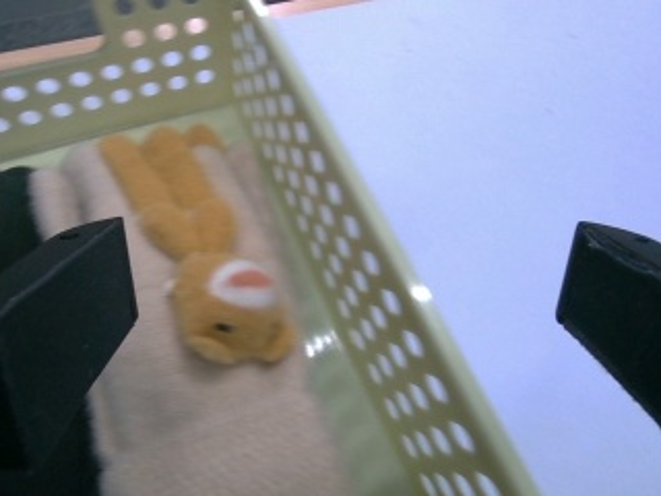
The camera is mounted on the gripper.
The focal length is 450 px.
Along the camera's viewing axis, the cream cloth at column 191, row 424 is 17.1 centimeters out.
Measured point to point, pixel column 391, row 391 and the cream cloth at column 191, row 424 are 7.8 centimeters apart.
Pixel column 560, row 395 sits 21.4 centimeters from the camera.
